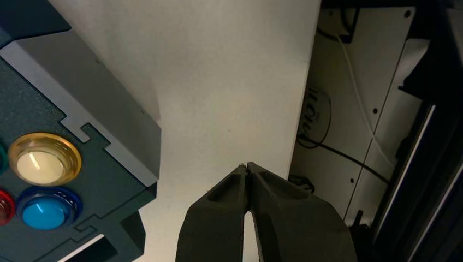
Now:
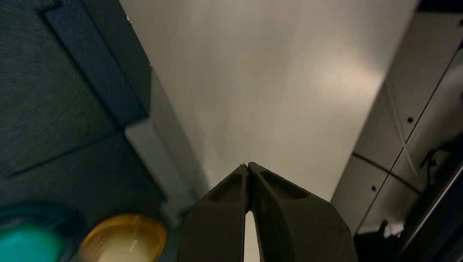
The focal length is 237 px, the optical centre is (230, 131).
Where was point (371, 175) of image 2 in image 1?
[348, 169]
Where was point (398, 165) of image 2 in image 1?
[369, 156]
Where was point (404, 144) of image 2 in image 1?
[373, 136]
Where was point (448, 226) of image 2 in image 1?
[407, 211]
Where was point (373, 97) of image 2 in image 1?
[293, 92]
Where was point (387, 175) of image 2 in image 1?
[362, 168]
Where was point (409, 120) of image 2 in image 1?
[374, 111]
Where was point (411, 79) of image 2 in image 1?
[372, 72]
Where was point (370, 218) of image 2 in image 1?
[351, 210]
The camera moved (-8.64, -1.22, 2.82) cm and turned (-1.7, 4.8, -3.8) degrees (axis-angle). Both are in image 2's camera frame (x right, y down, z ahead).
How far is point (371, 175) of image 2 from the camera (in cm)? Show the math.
In image 1: (348, 169)
Lens distortion: small
Without the rotation = (348, 169) rotated by (1.7, -4.8, 3.8) degrees = (321, 167)
Shift in x = 321 − 371 = -50 px
Pixels from centre = 321 − 230 = 91 px
Depth = (focal length × move right − pixels from centre × move ahead) / shift = (237 × (-8.64) − 91 × 2.82) / (-50) = (-2047.68 − 256.62) / (-50) = -2304.3 / (-50) = 46.1 cm
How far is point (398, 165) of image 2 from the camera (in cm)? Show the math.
In image 1: (369, 156)
Lens distortion: small
Without the rotation = (369, 156) rotated by (1.7, -4.8, 3.8) degrees = (342, 156)
Shift in x = 342 − 398 = -56 px
Pixels from centre = 342 − 230 = 112 px
Depth = (focal length × move right − pixels from centre × move ahead) / shift = (237 × (-8.64) − 112 × 2.82) / (-56) = (-2047.68 − 315.84) / (-56) = -2363.52 / (-56) = 42.2 cm
